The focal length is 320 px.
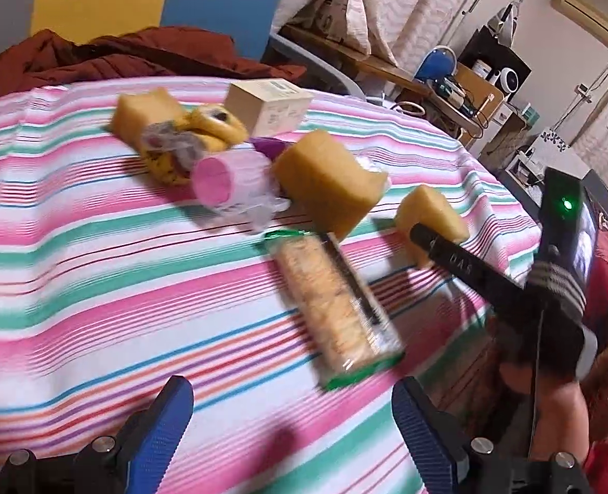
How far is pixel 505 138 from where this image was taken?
84.96 inches

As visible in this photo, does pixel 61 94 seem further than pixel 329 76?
No

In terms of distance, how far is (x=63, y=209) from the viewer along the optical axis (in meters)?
0.173

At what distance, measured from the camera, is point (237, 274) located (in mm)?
191

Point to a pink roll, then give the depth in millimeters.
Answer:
[228,181], 192 millimeters

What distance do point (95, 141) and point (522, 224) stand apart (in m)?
0.701

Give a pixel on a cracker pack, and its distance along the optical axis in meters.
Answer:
(335, 305), 0.181 meters

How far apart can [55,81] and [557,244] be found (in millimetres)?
598

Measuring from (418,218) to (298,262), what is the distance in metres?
0.131

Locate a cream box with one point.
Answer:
(270,105)

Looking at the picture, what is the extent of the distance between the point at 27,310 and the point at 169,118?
190 mm

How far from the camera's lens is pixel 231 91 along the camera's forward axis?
0.972ft

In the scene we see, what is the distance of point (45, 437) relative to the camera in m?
0.088

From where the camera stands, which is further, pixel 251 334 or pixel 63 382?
pixel 251 334

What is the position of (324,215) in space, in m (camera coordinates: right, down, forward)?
(0.015, -0.023, 0.230)

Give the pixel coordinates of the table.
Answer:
[13, 292]

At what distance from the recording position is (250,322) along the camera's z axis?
0.172 meters

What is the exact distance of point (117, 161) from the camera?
0.221 meters

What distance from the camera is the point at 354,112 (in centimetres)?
52.1

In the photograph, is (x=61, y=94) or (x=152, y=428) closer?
(x=152, y=428)

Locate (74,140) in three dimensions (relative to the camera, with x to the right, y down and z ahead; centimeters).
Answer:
(-20.3, -10.5, 22.3)
